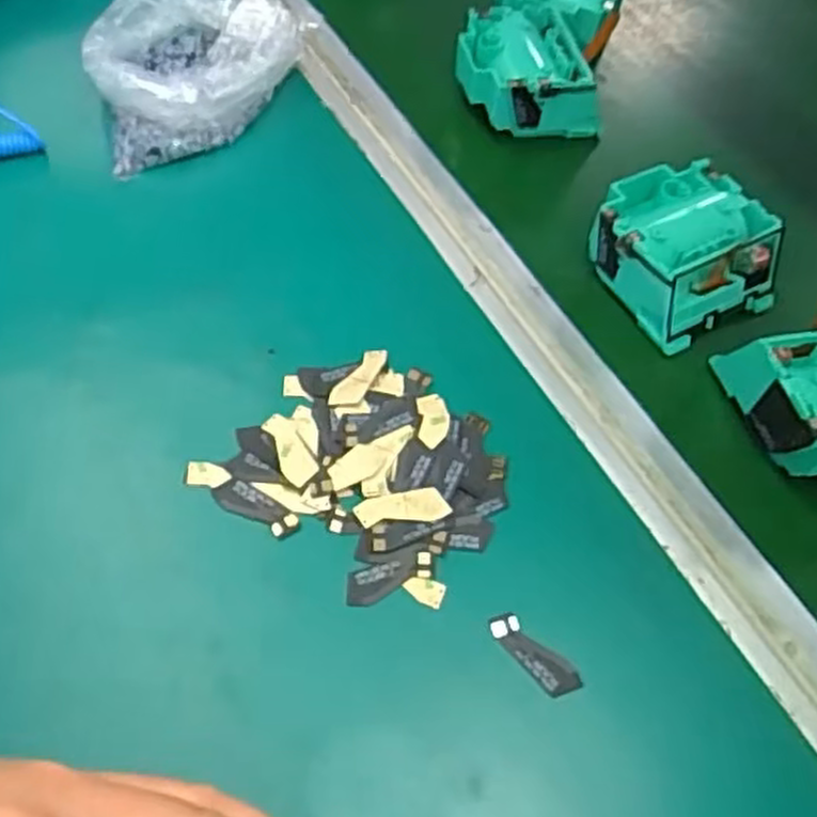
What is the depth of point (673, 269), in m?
0.394
